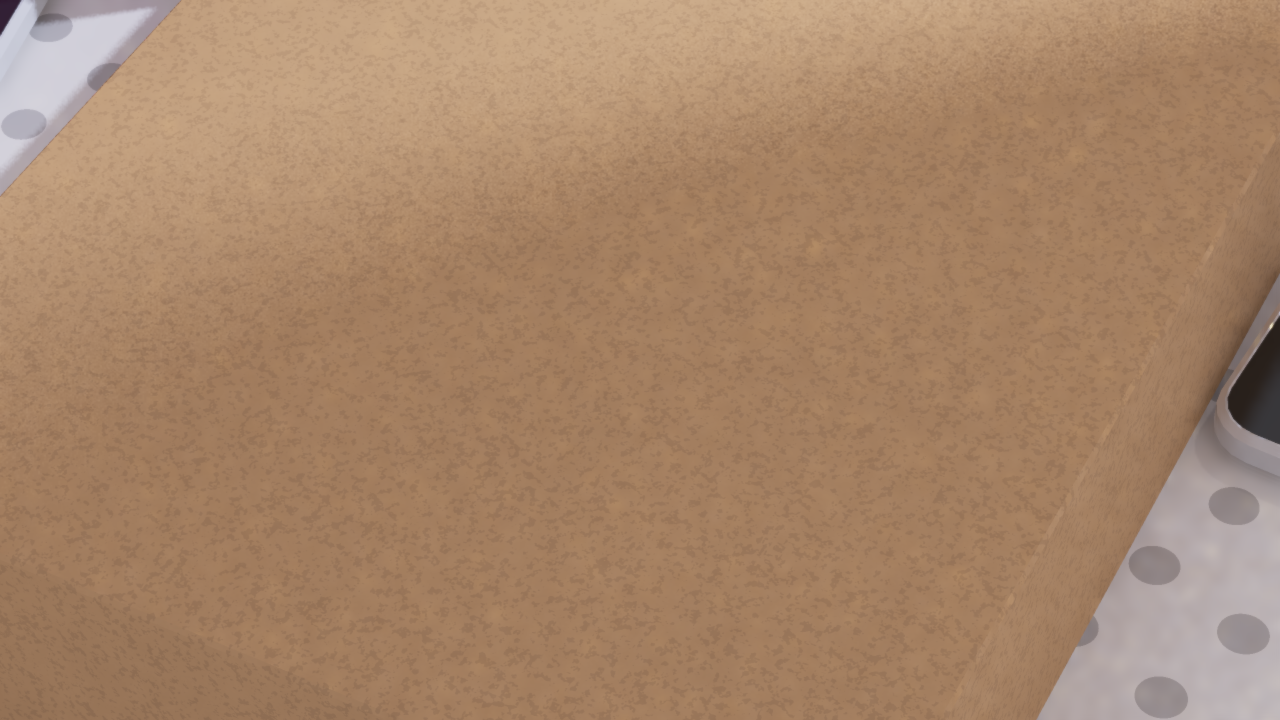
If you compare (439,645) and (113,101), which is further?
(113,101)

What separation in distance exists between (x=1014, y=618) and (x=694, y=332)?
0.271 ft

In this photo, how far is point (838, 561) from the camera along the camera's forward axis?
1.942ft

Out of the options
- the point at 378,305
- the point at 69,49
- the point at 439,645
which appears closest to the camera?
the point at 439,645

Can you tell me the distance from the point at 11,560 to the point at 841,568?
142 millimetres

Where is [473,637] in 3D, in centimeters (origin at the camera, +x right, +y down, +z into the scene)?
(-2.8, 4.7, 58.1)

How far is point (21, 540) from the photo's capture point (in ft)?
1.958

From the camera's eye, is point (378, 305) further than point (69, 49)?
No

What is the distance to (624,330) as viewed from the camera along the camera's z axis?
630 mm

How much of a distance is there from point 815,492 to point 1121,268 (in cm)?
8.0

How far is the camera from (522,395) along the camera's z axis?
61.9cm

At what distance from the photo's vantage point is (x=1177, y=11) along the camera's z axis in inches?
27.17

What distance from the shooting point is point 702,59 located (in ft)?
2.236

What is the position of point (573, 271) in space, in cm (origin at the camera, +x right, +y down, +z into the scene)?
(-1.2, -1.6, 64.1)

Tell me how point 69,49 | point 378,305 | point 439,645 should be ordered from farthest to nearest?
point 69,49
point 378,305
point 439,645

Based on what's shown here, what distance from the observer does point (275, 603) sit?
0.587m

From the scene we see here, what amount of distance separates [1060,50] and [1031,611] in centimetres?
13.2

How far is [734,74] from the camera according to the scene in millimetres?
678

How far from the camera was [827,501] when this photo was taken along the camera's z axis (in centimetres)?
60.1

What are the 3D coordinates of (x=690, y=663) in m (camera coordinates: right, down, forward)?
(0.008, 0.051, 0.577)

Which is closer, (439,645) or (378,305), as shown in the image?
(439,645)

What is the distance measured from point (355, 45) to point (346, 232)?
53 mm

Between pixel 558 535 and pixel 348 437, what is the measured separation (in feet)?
0.145
